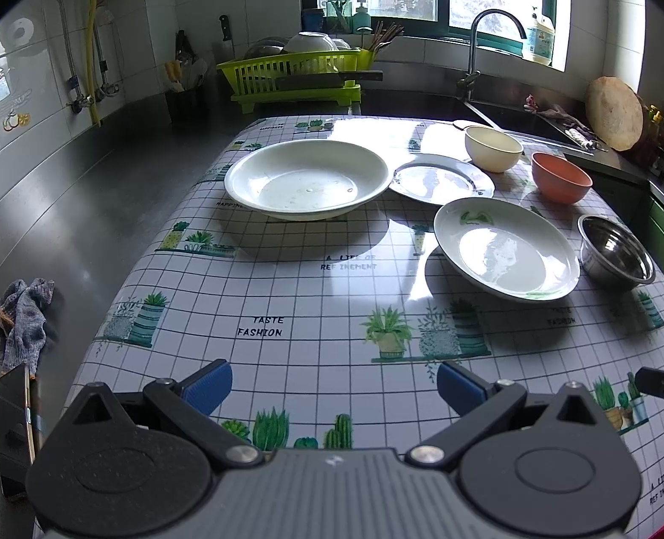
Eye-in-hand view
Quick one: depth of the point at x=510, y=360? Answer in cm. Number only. 23.1
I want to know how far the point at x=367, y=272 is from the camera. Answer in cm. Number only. 31.3
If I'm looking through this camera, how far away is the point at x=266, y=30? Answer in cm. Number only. 91.6
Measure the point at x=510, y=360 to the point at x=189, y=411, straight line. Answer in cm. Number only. 25.1
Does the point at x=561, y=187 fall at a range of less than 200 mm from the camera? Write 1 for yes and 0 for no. 0
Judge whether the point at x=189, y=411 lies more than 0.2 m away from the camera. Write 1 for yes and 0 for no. 0
